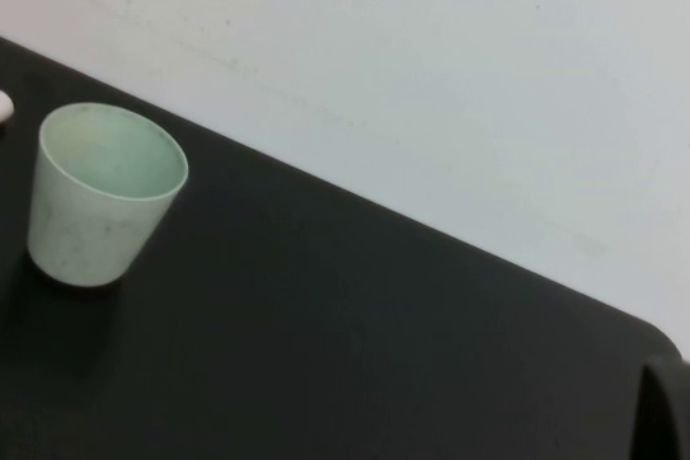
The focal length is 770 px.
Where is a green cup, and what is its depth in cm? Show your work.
Location: (109, 169)
Edges: (98, 285), (119, 108)
Size in the image = sqrt((119 - 98)^2 + (285 - 108)^2) = 178 px
Real size ≈ 10.4 cm
Depth = focal length * real size / size in the image = 770 * 10.4 / 178 = 45.0 cm
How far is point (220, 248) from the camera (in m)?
0.53
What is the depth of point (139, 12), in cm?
58.4
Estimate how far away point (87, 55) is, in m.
0.61
